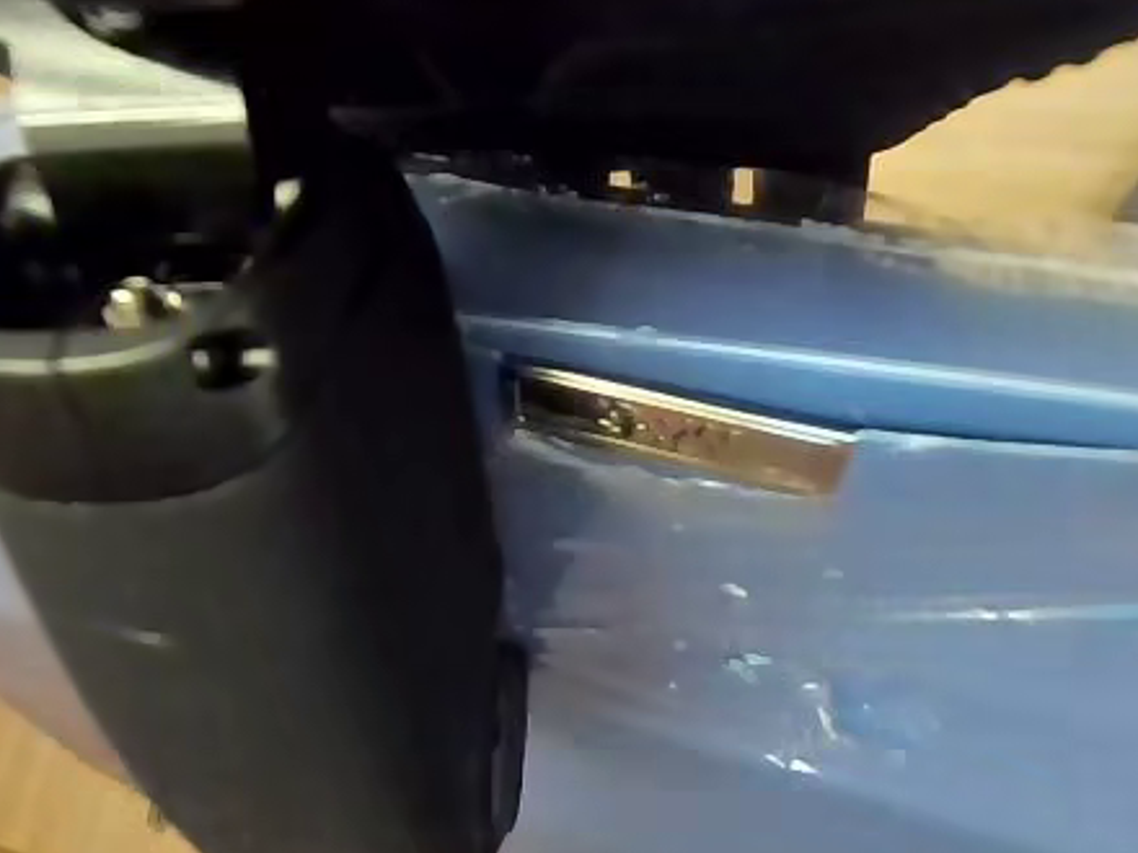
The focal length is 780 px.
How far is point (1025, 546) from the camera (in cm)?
7.5
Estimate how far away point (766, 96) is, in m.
0.062
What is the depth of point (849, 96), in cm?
6.3
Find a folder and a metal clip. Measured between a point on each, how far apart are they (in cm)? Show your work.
Folder: pixel (911, 637), depth ≈ 8.7 cm
Metal clip: pixel (684, 430), depth ≈ 7.3 cm
Gap across the image ≈ 3.6 cm
Depth gap = 8.7 − 7.3 = 1.4 cm
Total distance = √(gap across the image² + depth gap²) = √(3.6² + 1.4²) = 3.9 cm
